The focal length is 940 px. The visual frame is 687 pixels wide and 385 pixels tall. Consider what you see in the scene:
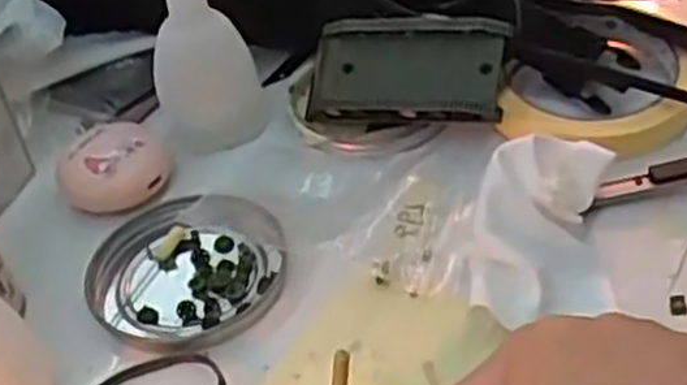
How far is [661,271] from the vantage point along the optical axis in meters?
0.35

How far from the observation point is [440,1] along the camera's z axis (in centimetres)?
45.0

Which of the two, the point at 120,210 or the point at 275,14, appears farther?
the point at 275,14

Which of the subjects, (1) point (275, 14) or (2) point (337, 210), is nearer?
(2) point (337, 210)

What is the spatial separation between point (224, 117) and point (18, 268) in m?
0.11

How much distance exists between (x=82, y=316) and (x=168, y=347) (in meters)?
0.04

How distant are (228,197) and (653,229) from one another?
17.7 cm

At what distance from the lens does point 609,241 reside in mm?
365

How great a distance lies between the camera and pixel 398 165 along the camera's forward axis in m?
0.41

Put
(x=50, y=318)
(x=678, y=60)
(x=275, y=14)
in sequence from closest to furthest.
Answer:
(x=50, y=318)
(x=678, y=60)
(x=275, y=14)

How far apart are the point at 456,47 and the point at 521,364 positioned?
0.24 meters

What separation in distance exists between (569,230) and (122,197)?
190mm

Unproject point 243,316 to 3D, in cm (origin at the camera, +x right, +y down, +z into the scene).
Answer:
(-3.8, 4.8, 36.1)

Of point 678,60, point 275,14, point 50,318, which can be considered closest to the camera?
point 50,318

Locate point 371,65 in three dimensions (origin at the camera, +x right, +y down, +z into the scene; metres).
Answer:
(0.013, -0.057, 0.431)

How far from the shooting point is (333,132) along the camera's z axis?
442 millimetres

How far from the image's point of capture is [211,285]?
1.245 feet

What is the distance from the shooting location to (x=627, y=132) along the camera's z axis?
0.40 metres

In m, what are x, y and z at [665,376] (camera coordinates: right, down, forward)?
(0.056, 0.032, 0.160)

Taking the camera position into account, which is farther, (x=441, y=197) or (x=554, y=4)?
(x=554, y=4)

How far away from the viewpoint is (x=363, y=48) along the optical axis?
43.3 cm

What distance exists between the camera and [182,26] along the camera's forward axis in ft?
1.39

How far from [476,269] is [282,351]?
0.08 m
